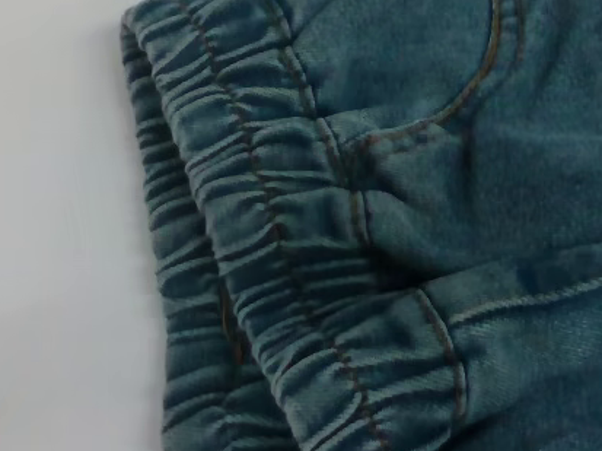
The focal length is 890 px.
Query: Let me know whether pixel (340, 336) is farther from the camera than 10 centimetres. Format: JSON
Result: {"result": true}
Query: the depth at the stitched pocket at (493, 37) in cm? Format: JSON
Result: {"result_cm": 28.1}
Query: Can you see a puckered elastic waistband? Format: JSON
Result: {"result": true}
Query: How far into the scene is pixel (235, 351), counting from the camera in cm? Format: JSON
Result: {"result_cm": 24.2}
